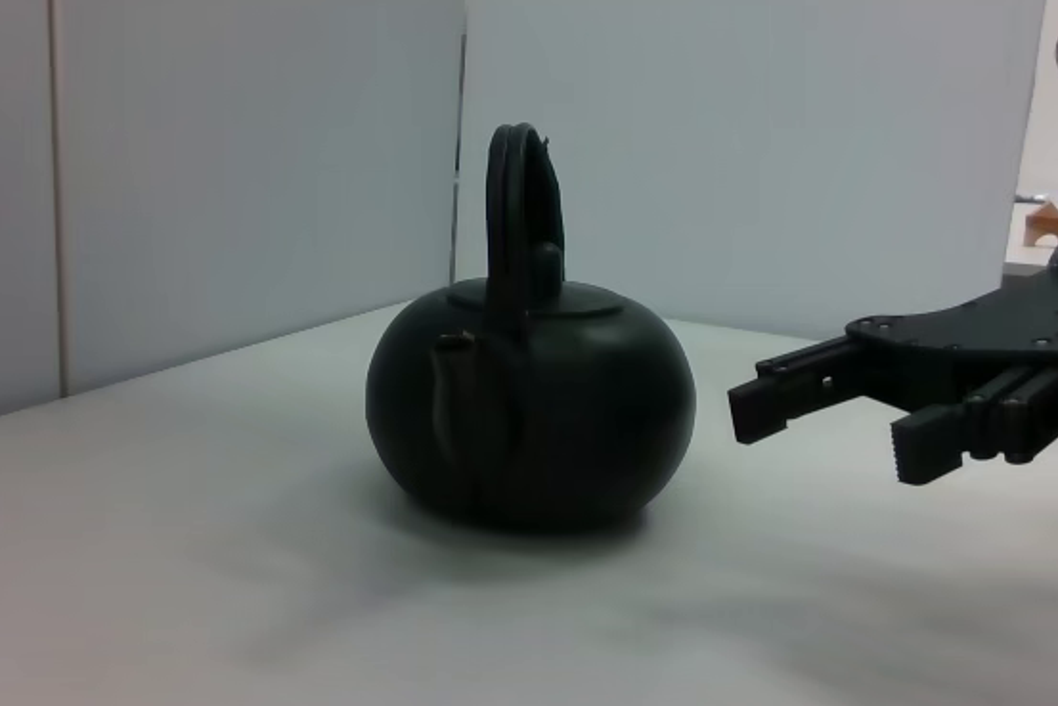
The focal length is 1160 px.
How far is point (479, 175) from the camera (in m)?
0.891
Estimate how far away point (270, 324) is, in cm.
73.1
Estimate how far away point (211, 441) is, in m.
0.540
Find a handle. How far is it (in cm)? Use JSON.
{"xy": [521, 180], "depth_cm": 42.3}
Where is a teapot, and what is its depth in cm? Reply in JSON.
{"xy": [530, 395], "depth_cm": 41.1}
